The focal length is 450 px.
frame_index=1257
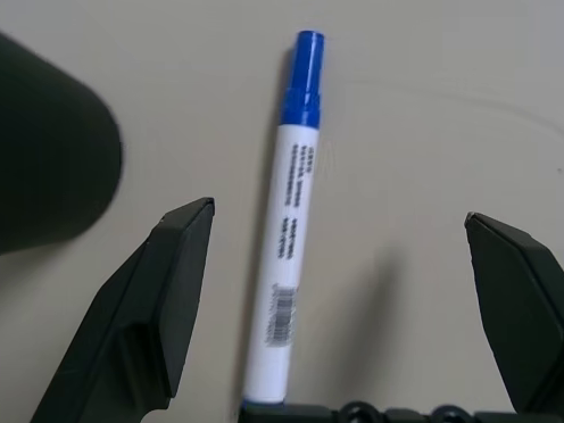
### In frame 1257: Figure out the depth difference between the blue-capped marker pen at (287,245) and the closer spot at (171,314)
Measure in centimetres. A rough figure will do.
6 centimeters

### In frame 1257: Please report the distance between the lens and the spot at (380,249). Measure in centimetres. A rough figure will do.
15 centimeters

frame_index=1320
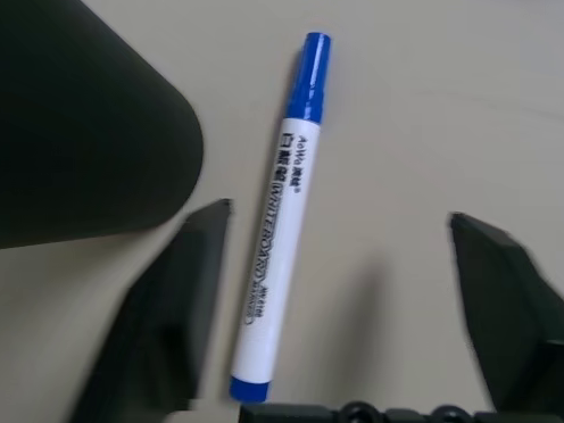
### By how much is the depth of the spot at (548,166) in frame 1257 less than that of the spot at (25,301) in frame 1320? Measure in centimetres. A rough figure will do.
4 centimeters

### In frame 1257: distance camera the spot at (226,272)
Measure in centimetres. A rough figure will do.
16 centimeters

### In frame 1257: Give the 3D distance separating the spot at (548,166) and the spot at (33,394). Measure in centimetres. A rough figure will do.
20 centimeters

